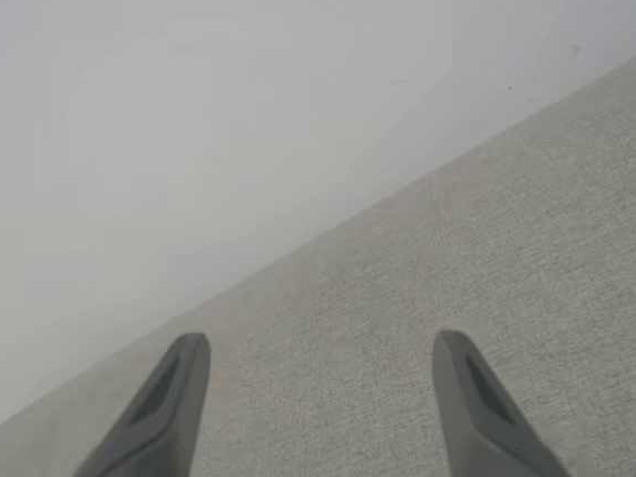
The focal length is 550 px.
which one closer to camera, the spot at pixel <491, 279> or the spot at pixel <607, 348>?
The spot at pixel <607, 348>, it seems.

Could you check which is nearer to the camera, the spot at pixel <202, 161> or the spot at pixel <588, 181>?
The nearer one is the spot at pixel <588, 181>.

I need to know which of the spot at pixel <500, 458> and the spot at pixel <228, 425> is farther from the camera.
That's the spot at pixel <228, 425>.

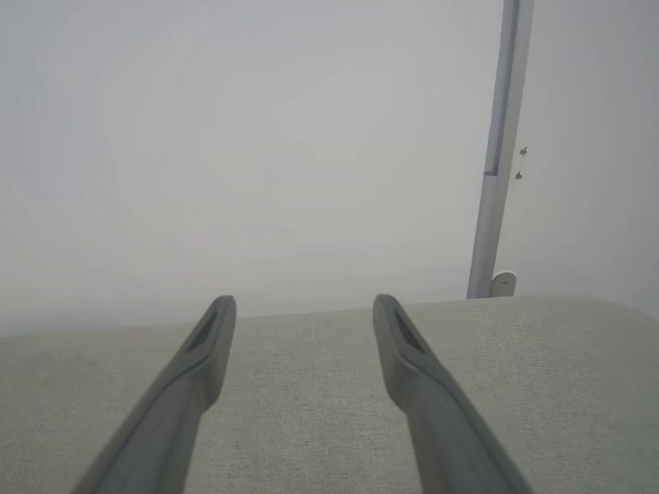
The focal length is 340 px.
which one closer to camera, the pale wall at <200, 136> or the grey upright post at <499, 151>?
The pale wall, it seems.

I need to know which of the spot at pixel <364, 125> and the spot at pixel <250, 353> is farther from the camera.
That's the spot at pixel <364, 125>.

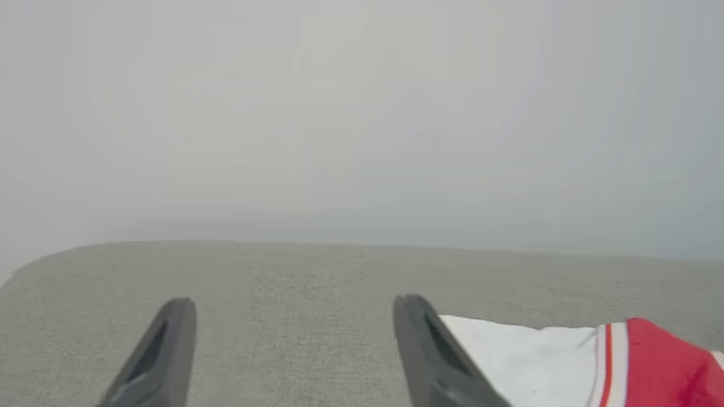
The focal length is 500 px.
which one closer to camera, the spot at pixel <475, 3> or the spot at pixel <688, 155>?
The spot at pixel <475, 3>, it seems.

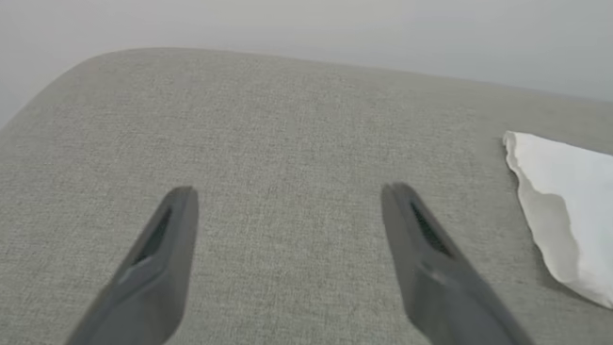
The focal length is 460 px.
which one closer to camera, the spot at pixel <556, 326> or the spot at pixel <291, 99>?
The spot at pixel <556, 326>, it seems.

